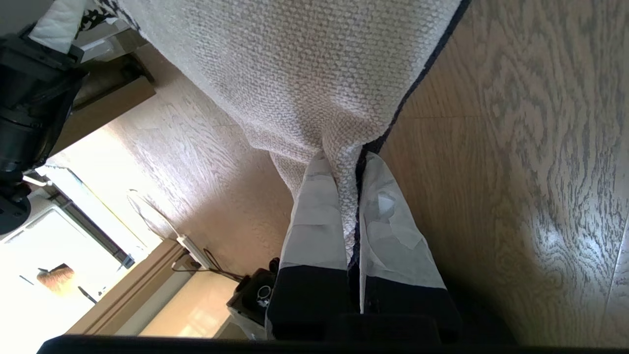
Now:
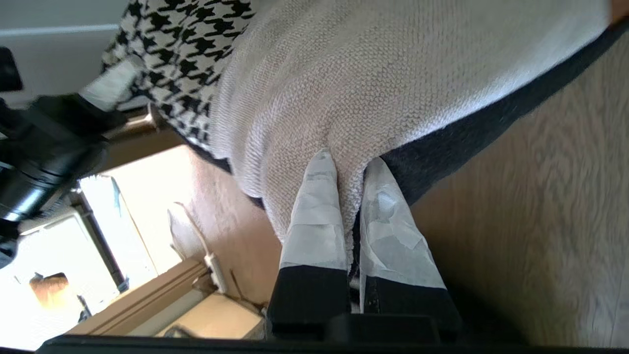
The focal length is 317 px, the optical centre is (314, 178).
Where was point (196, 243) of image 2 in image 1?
[166, 225]
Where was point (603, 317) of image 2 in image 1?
[593, 293]
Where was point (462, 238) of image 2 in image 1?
[417, 214]
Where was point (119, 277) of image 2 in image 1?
[122, 255]
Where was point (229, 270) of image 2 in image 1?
[204, 249]
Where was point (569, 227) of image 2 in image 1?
[546, 198]
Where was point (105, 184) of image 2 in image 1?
[66, 174]
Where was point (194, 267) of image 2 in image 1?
[170, 250]
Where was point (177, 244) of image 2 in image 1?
[152, 226]
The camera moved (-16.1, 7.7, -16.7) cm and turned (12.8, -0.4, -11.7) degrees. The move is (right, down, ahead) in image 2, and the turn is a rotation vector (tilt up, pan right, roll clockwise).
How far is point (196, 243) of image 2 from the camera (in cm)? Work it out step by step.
In image 1: (166, 225)
Lens distortion: small
With the camera's turn undone = (166, 225) rotated by (-12.8, 0.4, 11.7) degrees = (147, 267)
Disparity in x = 147 - 196 = -49 px
Pixels from centre = 147 - 314 = -167 px
Depth = (focal length · move right - pixels from centre · move ahead) / disparity = (317 · (-16.1) - (-167) · (-16.7)) / (-49) = (-5103.7 - 2788.9) / (-49) = -7892.6 / (-49) = 161.1 cm
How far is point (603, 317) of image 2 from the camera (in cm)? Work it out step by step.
In image 1: (593, 293)
Lens distortion: small
With the camera's turn undone = (593, 293) rotated by (-12.8, 0.4, 11.7) degrees = (596, 449)
Disparity in y = 449 - 317 = 132 px
Pixels from centre = 449 - 178 = 271 px
Depth = (focal length · move down - pixels from centre · move ahead) / disparity = (317 · 7.7 - 271 · (-16.7)) / 132 = (2440.9 - (-4525.7)) / 132 = 6966.6 / 132 = 52.8 cm
